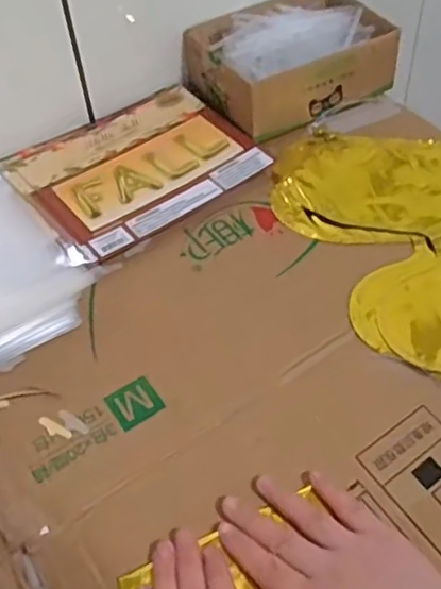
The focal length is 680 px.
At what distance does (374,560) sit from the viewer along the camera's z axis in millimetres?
401

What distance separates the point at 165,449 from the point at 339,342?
5.92 inches

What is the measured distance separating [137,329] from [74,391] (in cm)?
6.7

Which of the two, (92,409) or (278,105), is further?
(278,105)

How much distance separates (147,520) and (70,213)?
10.99 inches

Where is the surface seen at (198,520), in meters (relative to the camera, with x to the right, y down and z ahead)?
(-0.013, 0.143, 0.441)

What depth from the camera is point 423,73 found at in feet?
4.443

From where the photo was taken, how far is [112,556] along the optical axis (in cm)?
42.9

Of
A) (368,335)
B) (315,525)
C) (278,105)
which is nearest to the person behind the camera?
(315,525)

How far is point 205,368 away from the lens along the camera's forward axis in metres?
0.508

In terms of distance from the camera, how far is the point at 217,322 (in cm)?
53.3

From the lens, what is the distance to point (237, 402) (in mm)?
486

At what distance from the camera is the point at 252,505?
438mm

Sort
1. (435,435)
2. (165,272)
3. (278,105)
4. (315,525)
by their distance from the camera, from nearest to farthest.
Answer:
1. (315,525)
2. (435,435)
3. (165,272)
4. (278,105)

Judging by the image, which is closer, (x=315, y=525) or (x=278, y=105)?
(x=315, y=525)

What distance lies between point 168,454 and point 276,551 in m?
0.099

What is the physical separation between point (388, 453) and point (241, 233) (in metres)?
0.230

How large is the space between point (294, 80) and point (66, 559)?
451 millimetres

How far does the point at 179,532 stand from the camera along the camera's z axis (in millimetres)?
426

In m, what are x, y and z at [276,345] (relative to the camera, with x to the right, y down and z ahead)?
(0.043, 0.038, 0.516)

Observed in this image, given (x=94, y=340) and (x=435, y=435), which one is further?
(x=94, y=340)

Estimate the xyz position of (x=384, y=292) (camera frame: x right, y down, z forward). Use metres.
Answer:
(0.131, -0.002, 0.535)

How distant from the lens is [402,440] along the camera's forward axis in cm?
46.6
